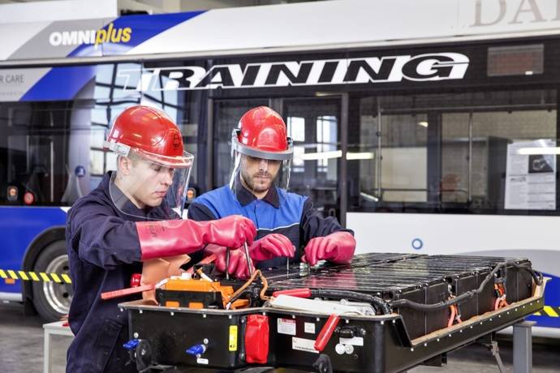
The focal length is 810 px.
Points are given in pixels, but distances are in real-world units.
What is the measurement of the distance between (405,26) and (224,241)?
4929 mm

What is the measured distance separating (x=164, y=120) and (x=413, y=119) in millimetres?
4556

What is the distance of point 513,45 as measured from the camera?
23.0 feet

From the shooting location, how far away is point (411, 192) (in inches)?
292

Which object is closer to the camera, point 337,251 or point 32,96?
point 337,251

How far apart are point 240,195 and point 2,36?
5.90 meters

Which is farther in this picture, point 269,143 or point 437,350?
point 269,143

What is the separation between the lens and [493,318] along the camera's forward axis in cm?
369

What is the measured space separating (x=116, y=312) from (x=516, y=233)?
475cm

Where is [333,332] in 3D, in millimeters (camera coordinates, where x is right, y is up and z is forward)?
(171, -471, 2588)

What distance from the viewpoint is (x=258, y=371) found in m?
3.09

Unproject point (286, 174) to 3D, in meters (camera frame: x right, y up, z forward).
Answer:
(0.04, 0.07, 4.68)

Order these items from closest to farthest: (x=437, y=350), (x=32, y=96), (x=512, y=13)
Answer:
(x=437, y=350), (x=512, y=13), (x=32, y=96)

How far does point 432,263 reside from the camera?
4.05m

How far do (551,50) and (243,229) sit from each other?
484cm

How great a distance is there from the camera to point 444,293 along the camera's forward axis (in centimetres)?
324

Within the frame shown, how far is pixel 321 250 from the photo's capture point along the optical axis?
373 cm

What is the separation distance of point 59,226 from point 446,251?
13.3 ft

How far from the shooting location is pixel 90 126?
8.55 meters

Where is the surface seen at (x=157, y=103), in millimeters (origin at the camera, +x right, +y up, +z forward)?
(-1257, 851, 8234)

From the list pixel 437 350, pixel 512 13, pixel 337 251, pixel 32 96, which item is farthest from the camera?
pixel 32 96

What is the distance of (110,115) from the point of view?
845 cm

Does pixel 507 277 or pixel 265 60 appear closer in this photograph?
pixel 507 277
